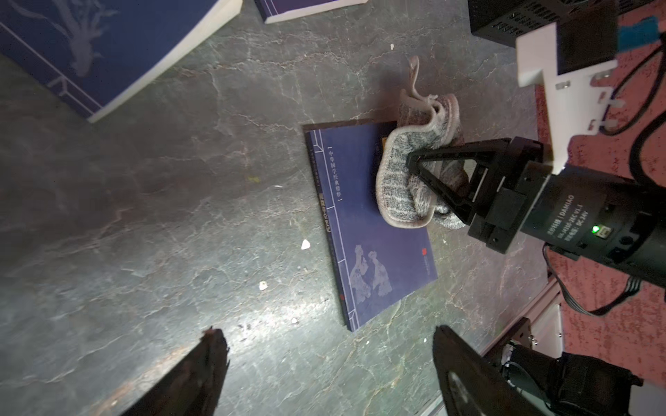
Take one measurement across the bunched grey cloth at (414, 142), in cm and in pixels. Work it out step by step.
Real size: about 5.9 cm
Edge pixels: (384, 143), (452, 142)
Apparent size = sqrt((452 - 384)^2 + (143 - 142)^2) = 68 px
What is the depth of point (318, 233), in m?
0.224
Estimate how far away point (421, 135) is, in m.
0.208
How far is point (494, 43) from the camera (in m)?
0.420
